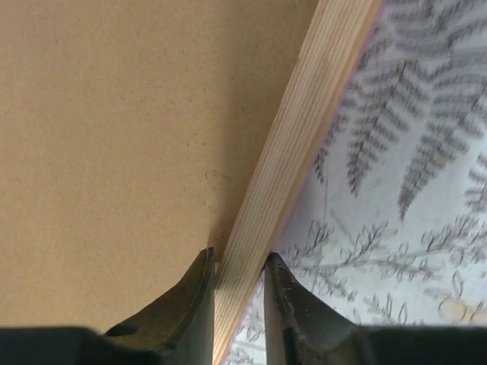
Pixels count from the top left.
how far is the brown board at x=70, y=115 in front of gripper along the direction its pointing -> 0.052 m forward.
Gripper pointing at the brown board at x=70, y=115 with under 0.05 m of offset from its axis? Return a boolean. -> False
